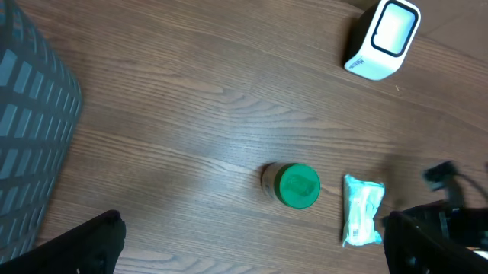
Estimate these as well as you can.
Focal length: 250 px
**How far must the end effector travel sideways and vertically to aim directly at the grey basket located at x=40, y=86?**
left: 7.4 in; up: 0.6 in

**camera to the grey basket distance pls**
8.9 in

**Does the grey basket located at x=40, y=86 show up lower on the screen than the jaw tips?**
no

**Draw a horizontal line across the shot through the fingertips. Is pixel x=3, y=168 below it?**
no

